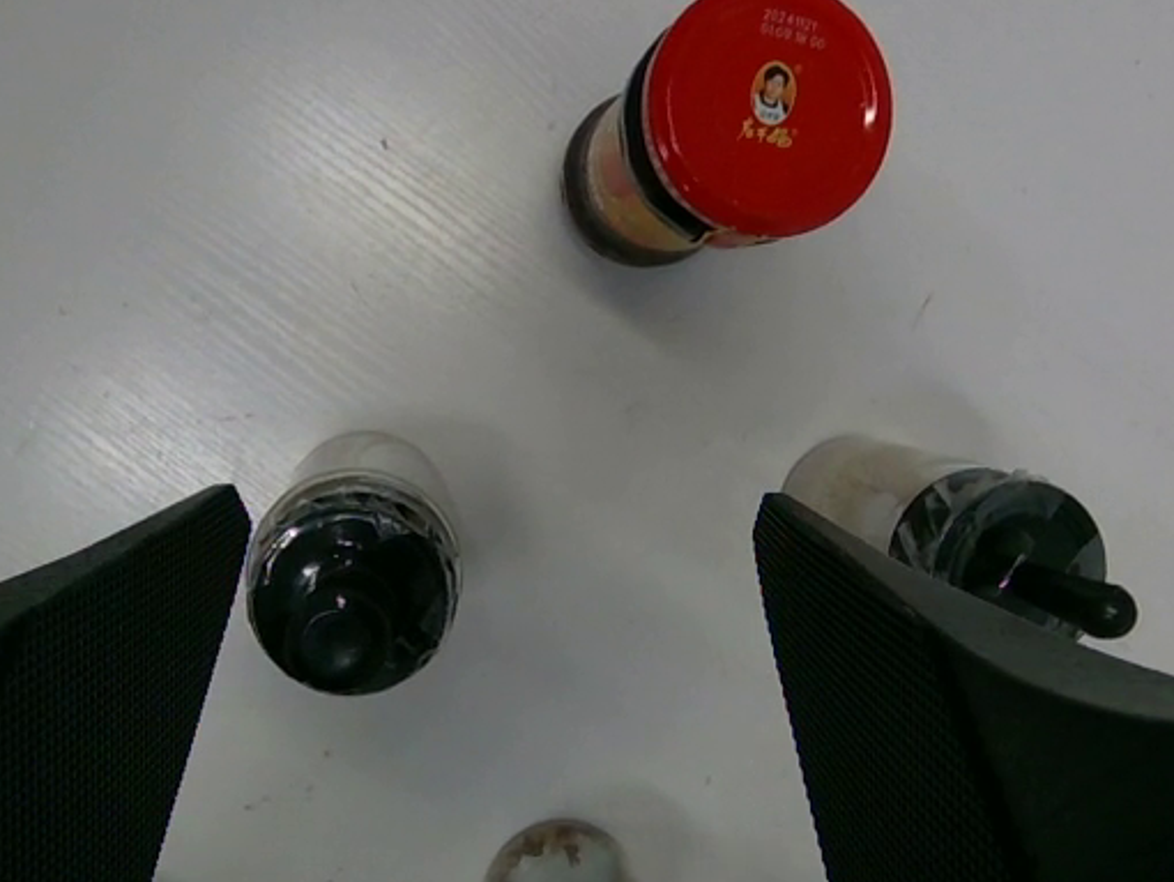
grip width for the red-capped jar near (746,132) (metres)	0.063
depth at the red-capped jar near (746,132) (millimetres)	226
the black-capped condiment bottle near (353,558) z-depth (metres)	0.230
